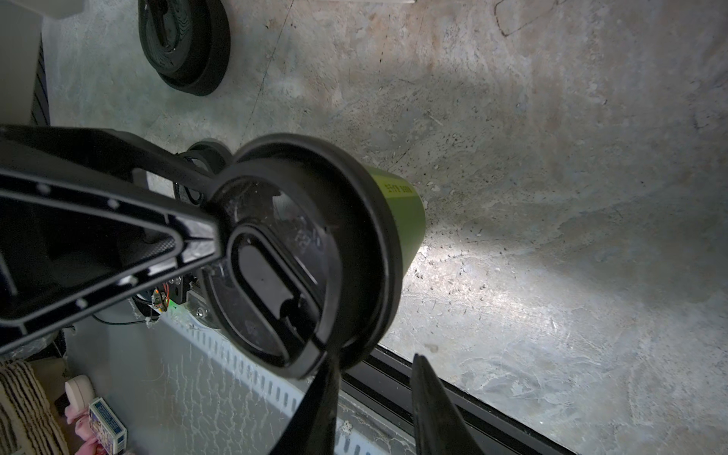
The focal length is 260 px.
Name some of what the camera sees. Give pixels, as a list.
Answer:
- black sip lid [295, 256]

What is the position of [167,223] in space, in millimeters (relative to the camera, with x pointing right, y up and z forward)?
(-74, 0, 91)

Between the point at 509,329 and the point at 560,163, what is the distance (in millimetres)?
104

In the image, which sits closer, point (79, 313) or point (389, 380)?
point (79, 313)

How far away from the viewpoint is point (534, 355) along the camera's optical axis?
17.0cm

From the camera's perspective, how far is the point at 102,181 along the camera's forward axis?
8.4cm

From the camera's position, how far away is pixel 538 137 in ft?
0.495

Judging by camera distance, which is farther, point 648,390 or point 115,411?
point 115,411

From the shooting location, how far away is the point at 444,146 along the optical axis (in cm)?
17.3

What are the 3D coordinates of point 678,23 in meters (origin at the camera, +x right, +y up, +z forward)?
(0.145, 0.090, 0.122)

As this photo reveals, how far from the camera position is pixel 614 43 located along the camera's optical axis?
0.132 m

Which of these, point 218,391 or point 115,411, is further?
point 115,411

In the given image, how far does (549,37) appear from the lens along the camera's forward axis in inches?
5.59

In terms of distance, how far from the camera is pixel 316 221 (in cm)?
7.3

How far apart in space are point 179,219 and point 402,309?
0.522ft

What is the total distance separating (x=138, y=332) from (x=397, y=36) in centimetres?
50.9

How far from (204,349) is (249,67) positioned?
1.017 feet

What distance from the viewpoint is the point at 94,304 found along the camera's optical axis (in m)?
0.089
